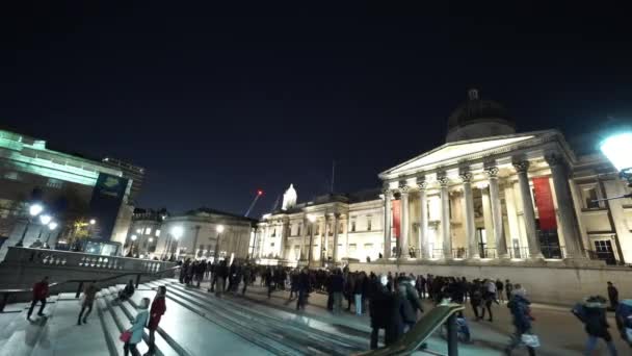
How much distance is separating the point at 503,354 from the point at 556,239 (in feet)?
53.4

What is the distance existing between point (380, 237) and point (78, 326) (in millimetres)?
32711

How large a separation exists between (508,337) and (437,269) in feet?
44.1

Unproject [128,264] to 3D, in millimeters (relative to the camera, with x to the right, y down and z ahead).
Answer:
(-14317, 6623, 20391)

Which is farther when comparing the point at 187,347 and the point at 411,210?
the point at 411,210

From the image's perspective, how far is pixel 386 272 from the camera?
75.8 feet

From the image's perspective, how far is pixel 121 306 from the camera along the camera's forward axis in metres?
11.5

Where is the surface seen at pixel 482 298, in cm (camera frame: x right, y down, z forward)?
(692, 498, 1109)

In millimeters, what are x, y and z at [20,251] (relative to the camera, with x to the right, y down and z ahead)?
(-18053, 4474, 16312)

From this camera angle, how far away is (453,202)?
89.8ft

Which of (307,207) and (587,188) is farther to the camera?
(307,207)

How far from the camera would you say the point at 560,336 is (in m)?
8.48

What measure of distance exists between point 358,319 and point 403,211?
54.0ft

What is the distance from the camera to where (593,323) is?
19.6 feet

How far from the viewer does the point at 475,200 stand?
2602 centimetres

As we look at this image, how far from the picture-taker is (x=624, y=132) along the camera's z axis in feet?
15.0

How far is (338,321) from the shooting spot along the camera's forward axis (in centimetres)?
927

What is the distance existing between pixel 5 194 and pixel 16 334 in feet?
156

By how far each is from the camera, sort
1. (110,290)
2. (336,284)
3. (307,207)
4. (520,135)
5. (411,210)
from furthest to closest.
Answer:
(307,207) > (411,210) > (520,135) > (110,290) > (336,284)

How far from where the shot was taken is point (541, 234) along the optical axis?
61.3 feet

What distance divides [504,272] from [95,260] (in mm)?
28116

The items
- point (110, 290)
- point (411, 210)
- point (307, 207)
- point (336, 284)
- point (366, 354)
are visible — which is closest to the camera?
point (366, 354)
